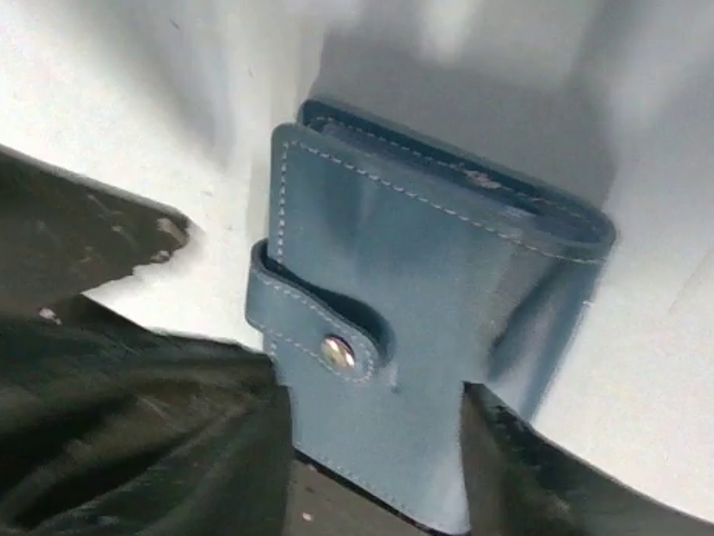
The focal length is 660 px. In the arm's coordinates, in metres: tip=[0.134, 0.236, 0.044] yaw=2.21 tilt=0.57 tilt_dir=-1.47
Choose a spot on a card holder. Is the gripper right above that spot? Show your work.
Card holder: pixel (428, 257)
Spot straight below the gripper: (407, 360)
Offset right in the picture ≈ 0.005 m
Offset up in the picture ≈ 0.030 m
Picture right, in the arm's axes = (cos(yaw), sin(yaw)) = (cos(2.21), sin(2.21)) = (-0.597, 0.803)
Picture up, in the arm's axes = (-sin(yaw), cos(yaw)) = (-0.803, -0.597)
Move = offset right · picture right + offset up · picture up = 0.005 · (-0.597, 0.803) + 0.030 · (-0.803, -0.597) = (-0.027, -0.014) m
New position = tip + move = (0.134, 0.236) + (-0.027, -0.014) = (0.107, 0.222) m
Distance to move = √((-0.027)² + (-0.014)²) = 0.030 m
Lined up (within 0.02 m)? 0.030 ≥ 0.02, so no
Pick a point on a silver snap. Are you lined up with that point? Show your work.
Silver snap: pixel (337, 356)
Spot straight below the gripper: (407, 360)
Offset right in the picture ≈ -0.017 m
Offset up in the picture ≈ -0.003 m
Picture right, in the arm's axes = (cos(yaw), sin(yaw)) = (cos(2.21), sin(2.21)) = (-0.597, 0.803)
Picture up, in the arm's axes = (-sin(yaw), cos(yaw)) = (-0.803, -0.597)
Move = offset right · picture right + offset up · picture up = -0.017 · (-0.597, 0.803) + (-0.003) · (-0.803, -0.597) = (0.013, -0.012) m
New position = tip + move = (0.134, 0.236) + (0.013, -0.012) = (0.147, 0.224) m
Distance to move = √(0.013² + (-0.012)²) = 0.018 m
Lined up (within 0.02 m)? 0.018 < 0.02, so yes
